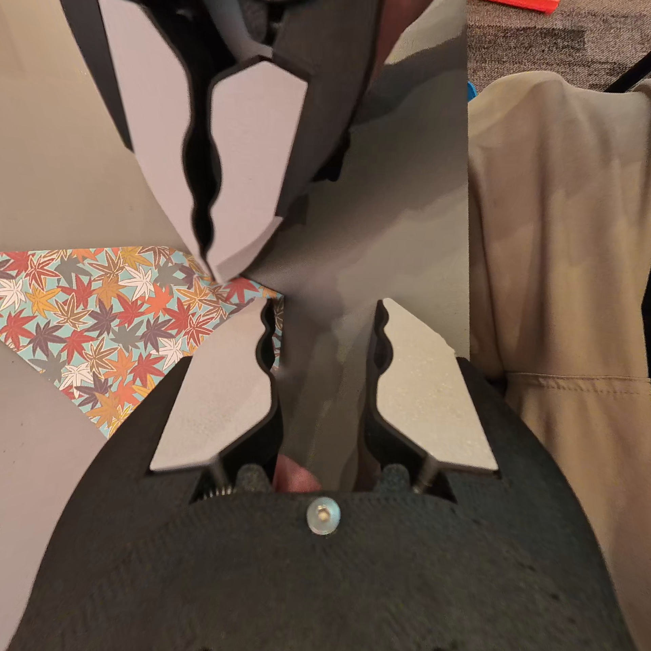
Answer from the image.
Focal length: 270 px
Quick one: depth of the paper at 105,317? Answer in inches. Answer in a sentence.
The paper at 105,317 sits 5.7 inches from the camera.
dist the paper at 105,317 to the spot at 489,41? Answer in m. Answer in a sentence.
The actual distance between the paper at 105,317 and the spot at 489,41 is close to 1.427 metres.
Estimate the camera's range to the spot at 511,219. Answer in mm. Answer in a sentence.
The z-distance from the camera to the spot at 511,219 is 191 millimetres.
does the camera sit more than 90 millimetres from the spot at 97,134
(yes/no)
yes
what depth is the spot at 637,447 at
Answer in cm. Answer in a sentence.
The z-distance from the camera to the spot at 637,447 is 14.2 centimetres.
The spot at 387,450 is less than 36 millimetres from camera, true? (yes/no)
no
